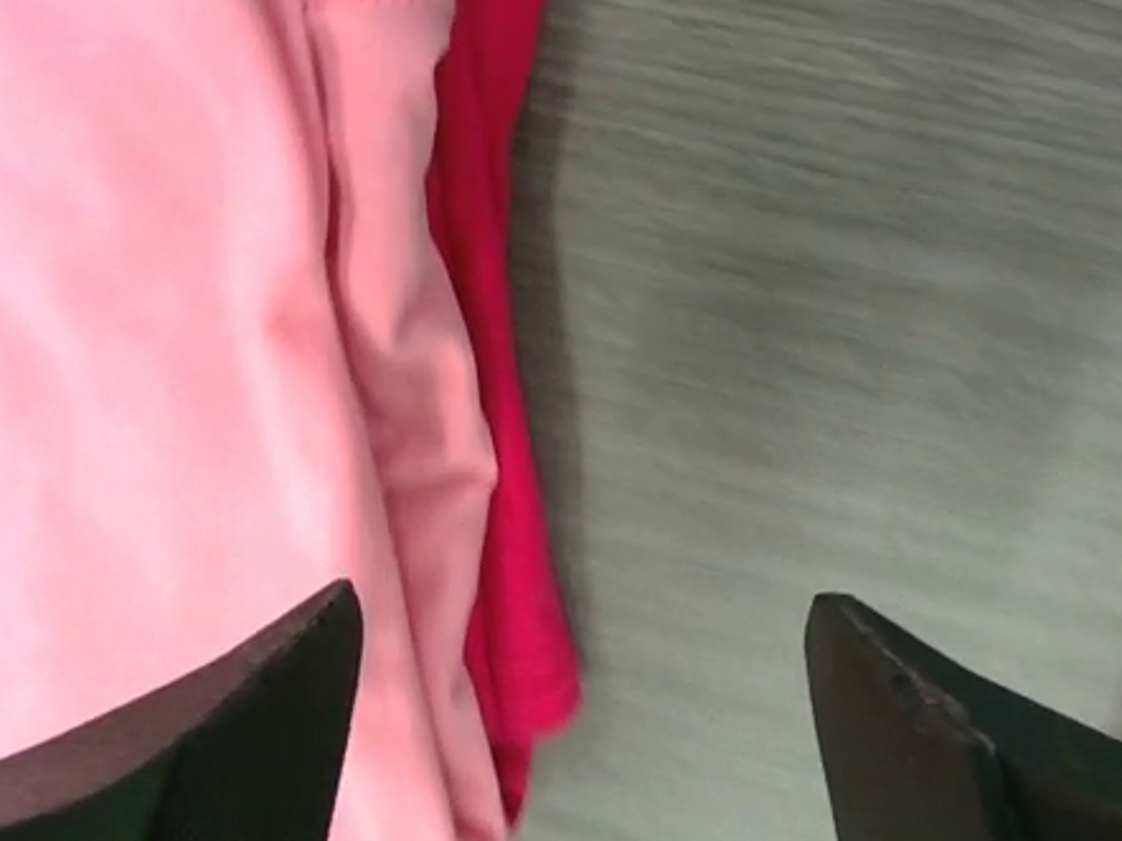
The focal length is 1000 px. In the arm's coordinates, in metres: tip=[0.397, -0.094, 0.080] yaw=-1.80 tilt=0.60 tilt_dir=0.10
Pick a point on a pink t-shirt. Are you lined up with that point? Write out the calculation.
Pink t-shirt: at (140, 369)
Spot straight below the gripper: (658, 486)
Error right in the image ≈ -0.082 m
Error up in the image ≈ 0.030 m
Image right, in the arm's axes = (cos(yaw), sin(yaw)) = (cos(-1.80), sin(-1.80)) = (-0.227, -0.974)
Image up, in the arm's axes = (-sin(yaw), cos(yaw)) = (0.974, -0.227)
Move = error right · image right + error up · image up = -0.082 · (-0.227, -0.974) + 0.030 · (0.974, -0.227) = (0.048, 0.073) m
New position = tip + move = (0.397, -0.094) + (0.048, 0.073) = (0.445, -0.021) m
Distance to move = √(0.048² + 0.073²) = 0.087 m
Lined up (within 0.02 m)? 0.087 ≥ 0.02, so no
